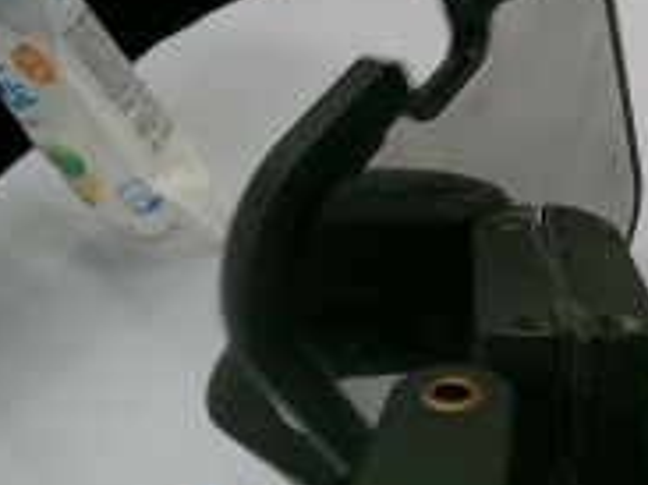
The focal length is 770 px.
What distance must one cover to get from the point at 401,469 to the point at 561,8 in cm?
10.6

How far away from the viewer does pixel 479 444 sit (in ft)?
0.212

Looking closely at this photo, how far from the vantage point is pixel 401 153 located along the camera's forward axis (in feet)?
0.368

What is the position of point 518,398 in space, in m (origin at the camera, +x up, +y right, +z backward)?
(-0.016, 0.020, -0.078)

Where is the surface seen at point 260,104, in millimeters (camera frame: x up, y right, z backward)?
(81, -35, -462)

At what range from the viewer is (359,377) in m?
0.120

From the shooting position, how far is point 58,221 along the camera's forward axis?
476 mm

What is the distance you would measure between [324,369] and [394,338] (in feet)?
0.039

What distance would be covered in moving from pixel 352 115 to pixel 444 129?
0.080 feet

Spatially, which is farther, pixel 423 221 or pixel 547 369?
pixel 423 221

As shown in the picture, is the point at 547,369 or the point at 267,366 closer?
the point at 547,369

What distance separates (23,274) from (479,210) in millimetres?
383

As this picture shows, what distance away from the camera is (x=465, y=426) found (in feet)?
0.219

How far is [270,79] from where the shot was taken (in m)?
0.478

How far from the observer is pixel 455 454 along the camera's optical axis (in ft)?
0.209

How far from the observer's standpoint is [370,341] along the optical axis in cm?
11.9

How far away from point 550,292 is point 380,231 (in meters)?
0.031

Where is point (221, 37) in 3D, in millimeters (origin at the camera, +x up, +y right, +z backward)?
(145, -70, -562)

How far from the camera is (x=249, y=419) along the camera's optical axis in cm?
17.3

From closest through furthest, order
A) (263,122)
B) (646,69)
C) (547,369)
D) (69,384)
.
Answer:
(547,369), (646,69), (69,384), (263,122)

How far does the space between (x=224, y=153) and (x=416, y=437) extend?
1.257ft

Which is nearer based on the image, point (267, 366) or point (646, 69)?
point (267, 366)

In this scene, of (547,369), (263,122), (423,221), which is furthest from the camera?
(263,122)
